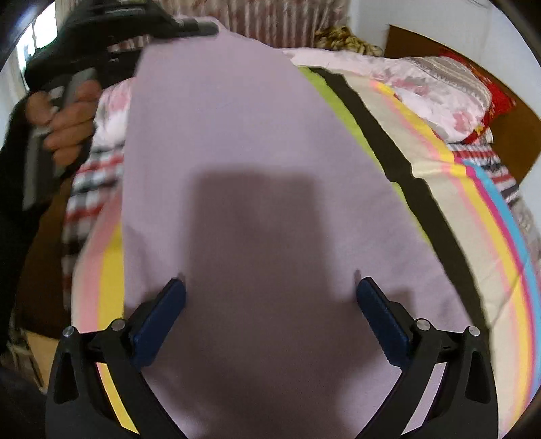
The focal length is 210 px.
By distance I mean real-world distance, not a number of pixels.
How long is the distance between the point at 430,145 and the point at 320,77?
0.20m

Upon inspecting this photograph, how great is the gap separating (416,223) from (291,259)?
0.374 feet

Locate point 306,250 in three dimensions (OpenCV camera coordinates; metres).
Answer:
(0.021, 0.017, 0.130)

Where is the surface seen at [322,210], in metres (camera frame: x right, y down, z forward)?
(0.035, -0.009, 0.144)

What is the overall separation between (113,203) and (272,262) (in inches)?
6.37

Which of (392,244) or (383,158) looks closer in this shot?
(392,244)

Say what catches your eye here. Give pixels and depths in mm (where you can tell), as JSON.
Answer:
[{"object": "pink floral quilt", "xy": [439, 91]}, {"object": "pants", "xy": [256, 188], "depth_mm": 146}, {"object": "striped bed sheet", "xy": [487, 216]}, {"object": "red pillow", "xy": [499, 102]}]

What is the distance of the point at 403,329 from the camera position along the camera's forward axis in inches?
2.51

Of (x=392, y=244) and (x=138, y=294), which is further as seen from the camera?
(x=392, y=244)

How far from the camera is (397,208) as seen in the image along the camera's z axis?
0.15m

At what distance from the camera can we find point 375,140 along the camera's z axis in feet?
0.65

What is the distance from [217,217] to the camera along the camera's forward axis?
13.4cm

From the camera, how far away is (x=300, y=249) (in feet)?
0.43

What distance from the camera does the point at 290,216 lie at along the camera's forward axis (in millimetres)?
139

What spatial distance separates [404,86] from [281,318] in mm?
1133

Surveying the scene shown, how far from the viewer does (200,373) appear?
0.09 metres

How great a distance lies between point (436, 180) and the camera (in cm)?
18.2

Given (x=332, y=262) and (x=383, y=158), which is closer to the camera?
(x=332, y=262)
